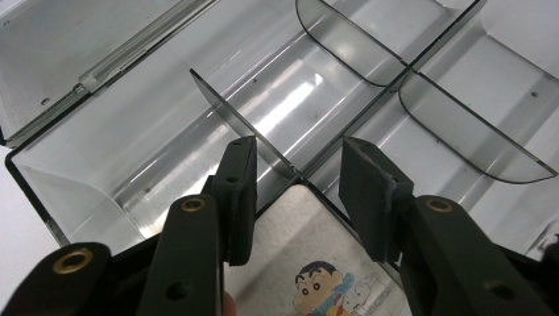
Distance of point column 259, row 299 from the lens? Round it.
Its depth is about 3 in.
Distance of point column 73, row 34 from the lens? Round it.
Its depth is about 6 in.
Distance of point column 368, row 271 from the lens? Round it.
Its depth is about 4 in.
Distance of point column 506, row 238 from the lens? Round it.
Its depth is about 4 in.
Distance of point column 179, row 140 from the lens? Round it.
Its depth is about 5 in.
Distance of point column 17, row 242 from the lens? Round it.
Its depth is about 5 in.
